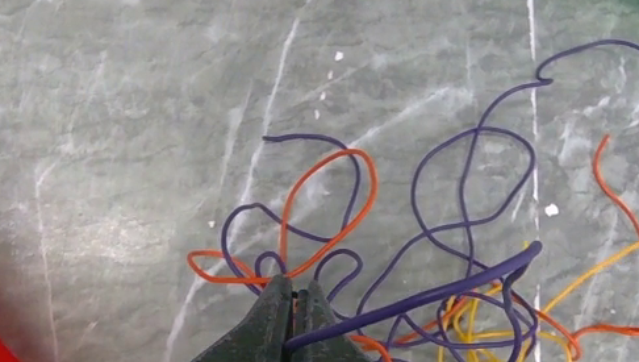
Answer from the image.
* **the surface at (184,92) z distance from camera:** 246 mm
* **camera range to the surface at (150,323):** 229 mm
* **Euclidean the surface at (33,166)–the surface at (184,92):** 68 mm
